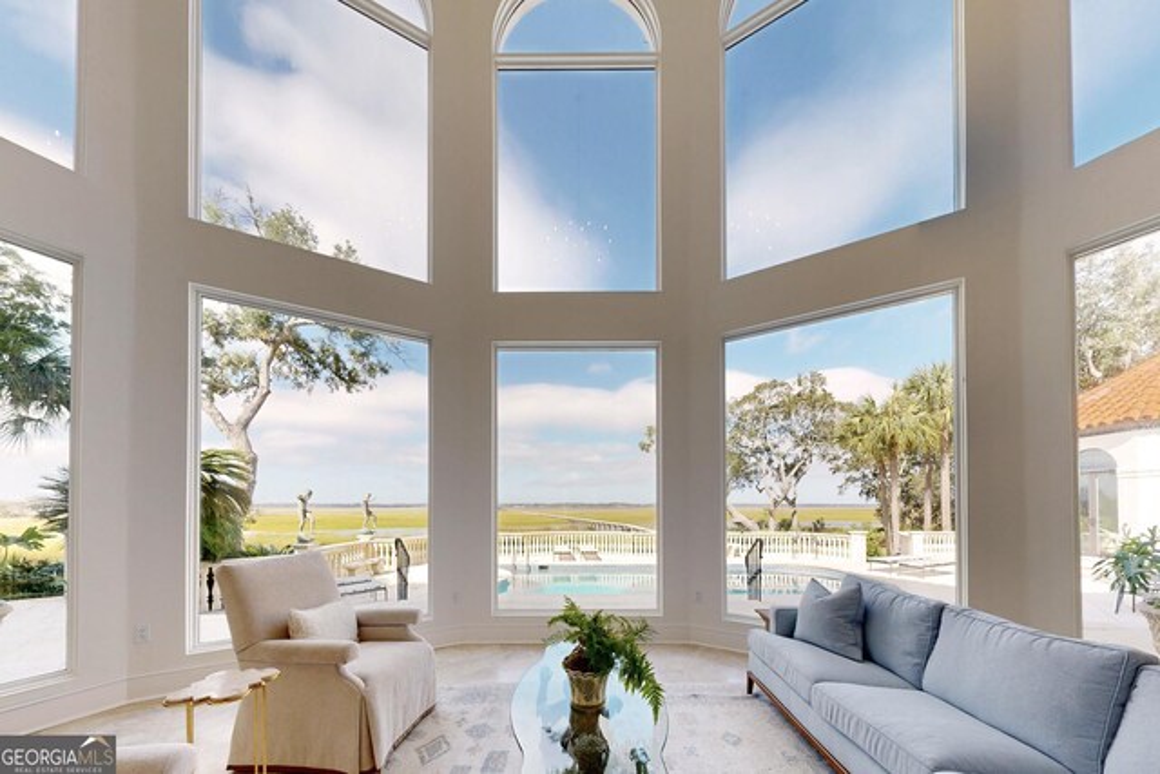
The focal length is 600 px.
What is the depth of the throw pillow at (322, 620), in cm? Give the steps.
Opposite edges: (287, 621), (357, 621)
Actual span ~ 36.0 cm
Apparent span = 357 - 287 = 70 px
Distance = focal length * actual span / apparent span = 600 * 36.0 / 70 = 308.6 cm
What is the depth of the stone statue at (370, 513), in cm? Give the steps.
Opposite edges: (369, 493), (370, 533)
Actual span ~ 32.8 cm
Apparent span = sqrt((370 - 369)**2 + (533 - 493)**2) = 40 px
Distance = focal length * actual span / apparent span = 600 * 32.8 / 40 = 492.0 cm
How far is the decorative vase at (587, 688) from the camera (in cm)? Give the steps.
Opposite edges: (567, 679), (608, 679)
Actual span ~ 17.2 cm
Apparent span = 608 - 567 = 41 px
Distance = focal length * actual span / apparent span = 600 * 17.2 / 41 = 251.7 cm
